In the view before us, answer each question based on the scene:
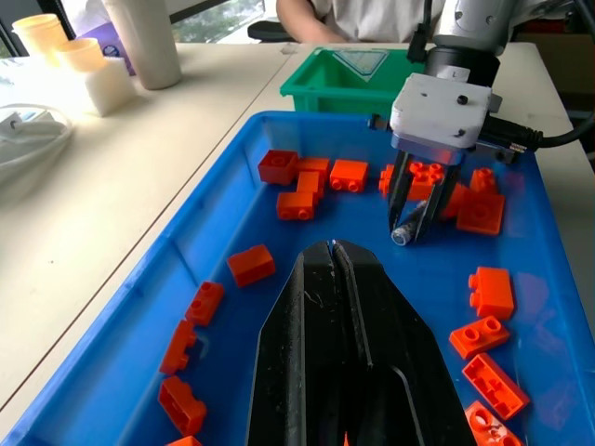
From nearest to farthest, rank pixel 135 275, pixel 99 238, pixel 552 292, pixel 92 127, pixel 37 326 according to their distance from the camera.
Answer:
pixel 552 292, pixel 135 275, pixel 37 326, pixel 99 238, pixel 92 127

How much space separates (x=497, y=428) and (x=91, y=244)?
1.038 ft

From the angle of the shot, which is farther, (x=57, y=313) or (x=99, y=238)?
(x=99, y=238)

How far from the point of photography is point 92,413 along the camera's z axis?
17.5 centimetres

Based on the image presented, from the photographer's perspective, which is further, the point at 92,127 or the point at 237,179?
the point at 92,127

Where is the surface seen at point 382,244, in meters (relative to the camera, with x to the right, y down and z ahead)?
(0.063, 0.014, 0.268)

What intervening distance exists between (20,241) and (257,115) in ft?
0.80

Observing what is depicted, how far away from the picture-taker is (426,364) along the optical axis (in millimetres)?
59

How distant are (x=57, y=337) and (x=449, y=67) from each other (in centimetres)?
31.3

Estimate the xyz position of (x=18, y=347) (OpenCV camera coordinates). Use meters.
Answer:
(-0.186, 0.081, 0.243)

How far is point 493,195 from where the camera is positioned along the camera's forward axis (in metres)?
0.27

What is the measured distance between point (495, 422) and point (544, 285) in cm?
7.1

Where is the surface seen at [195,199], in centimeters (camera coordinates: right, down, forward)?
(-6.7, -1.8, 24.7)

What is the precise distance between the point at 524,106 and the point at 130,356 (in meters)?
0.47

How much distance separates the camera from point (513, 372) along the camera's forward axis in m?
0.19

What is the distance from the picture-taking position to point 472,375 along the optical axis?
0.615ft

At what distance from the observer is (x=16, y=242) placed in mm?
329

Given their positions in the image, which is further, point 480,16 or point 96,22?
point 96,22

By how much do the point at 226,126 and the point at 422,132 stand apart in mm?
303

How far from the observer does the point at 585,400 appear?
135mm

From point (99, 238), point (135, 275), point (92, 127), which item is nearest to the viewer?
point (135, 275)

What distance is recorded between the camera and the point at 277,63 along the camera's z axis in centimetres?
59.5

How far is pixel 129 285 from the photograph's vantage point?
0.642ft
